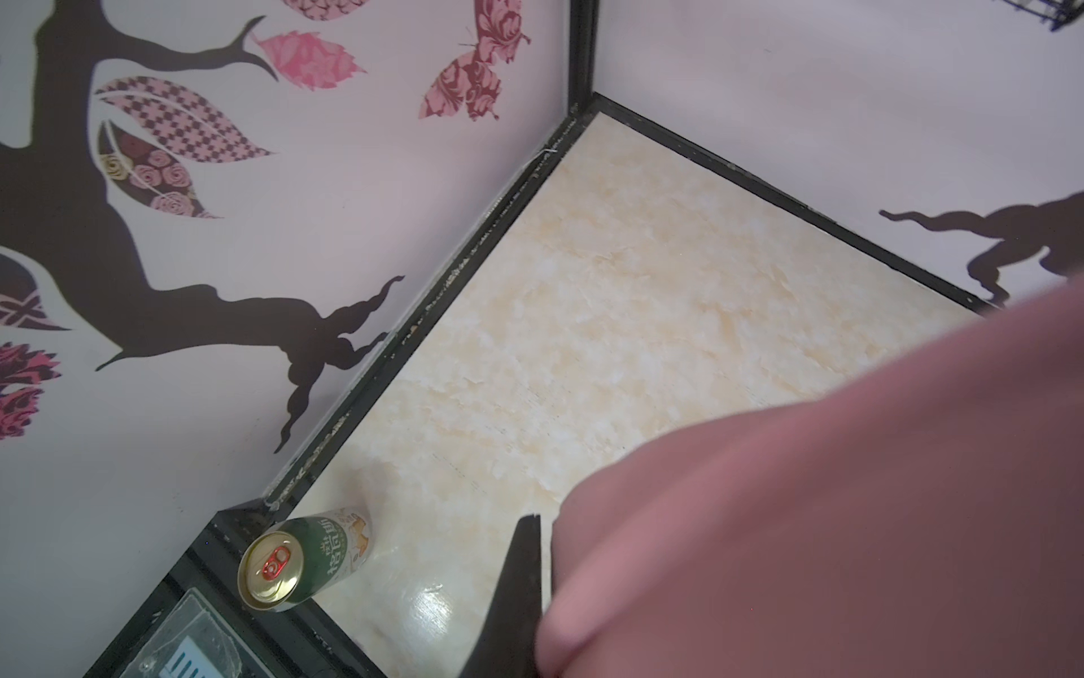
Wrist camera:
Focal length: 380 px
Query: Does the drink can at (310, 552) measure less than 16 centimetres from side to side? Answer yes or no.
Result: Yes.
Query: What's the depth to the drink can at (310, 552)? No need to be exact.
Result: Roughly 32 centimetres.
